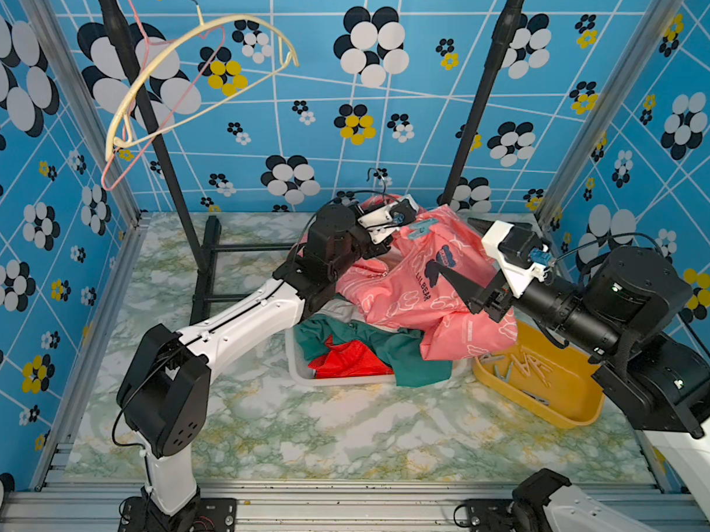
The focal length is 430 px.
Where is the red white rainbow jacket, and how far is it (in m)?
(350, 359), 0.843 m
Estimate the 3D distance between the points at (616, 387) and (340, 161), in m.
0.849
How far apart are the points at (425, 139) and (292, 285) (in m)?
0.663
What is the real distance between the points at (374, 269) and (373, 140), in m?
0.416
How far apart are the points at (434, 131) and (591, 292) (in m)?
0.724
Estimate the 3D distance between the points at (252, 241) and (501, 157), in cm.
69.5
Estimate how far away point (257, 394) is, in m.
0.905
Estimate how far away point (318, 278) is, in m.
0.647
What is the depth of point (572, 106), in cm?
100.0
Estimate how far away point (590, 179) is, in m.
1.068
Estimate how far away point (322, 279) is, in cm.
64.7
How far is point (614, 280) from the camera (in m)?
0.398
